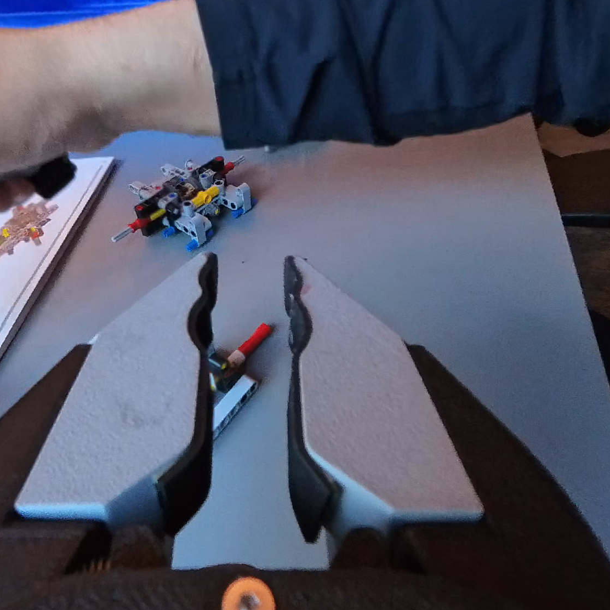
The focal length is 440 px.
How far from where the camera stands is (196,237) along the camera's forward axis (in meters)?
0.304

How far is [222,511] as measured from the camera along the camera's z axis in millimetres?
199

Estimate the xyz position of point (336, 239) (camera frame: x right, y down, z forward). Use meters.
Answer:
(0.019, -0.046, 0.316)

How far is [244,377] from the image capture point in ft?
0.769

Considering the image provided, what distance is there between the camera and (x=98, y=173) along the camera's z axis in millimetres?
368

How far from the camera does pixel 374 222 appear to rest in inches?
12.86

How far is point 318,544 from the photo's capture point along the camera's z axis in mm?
192

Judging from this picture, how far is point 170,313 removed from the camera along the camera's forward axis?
0.328 ft

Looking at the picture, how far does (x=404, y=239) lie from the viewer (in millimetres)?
314

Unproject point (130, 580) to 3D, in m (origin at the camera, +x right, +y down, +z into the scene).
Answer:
(-0.021, 0.032, 0.050)

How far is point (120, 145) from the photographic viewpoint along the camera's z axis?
0.410 metres

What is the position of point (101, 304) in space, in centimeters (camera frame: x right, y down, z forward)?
(-13.8, 0.0, 28.0)
